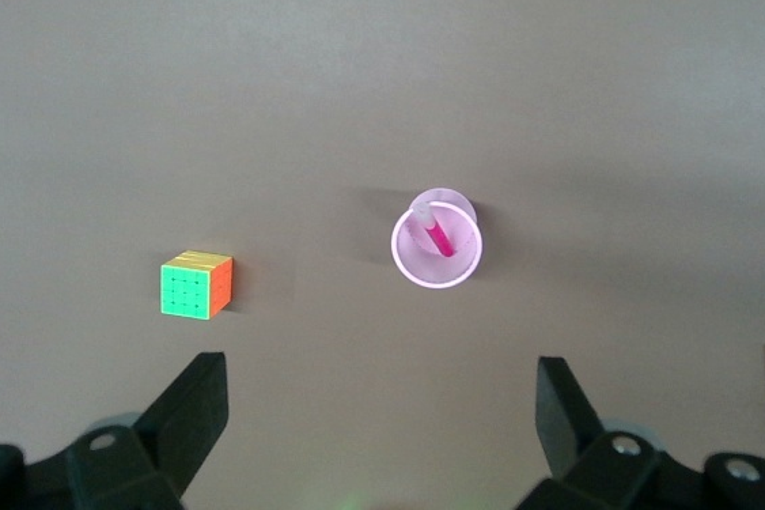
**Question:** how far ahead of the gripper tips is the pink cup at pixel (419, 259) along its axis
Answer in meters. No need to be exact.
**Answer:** 0.42

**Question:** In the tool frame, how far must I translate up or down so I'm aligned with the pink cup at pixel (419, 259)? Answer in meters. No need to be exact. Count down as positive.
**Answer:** 0.05

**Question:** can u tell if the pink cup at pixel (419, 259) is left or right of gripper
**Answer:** right

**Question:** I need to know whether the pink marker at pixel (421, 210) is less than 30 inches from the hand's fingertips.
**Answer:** yes

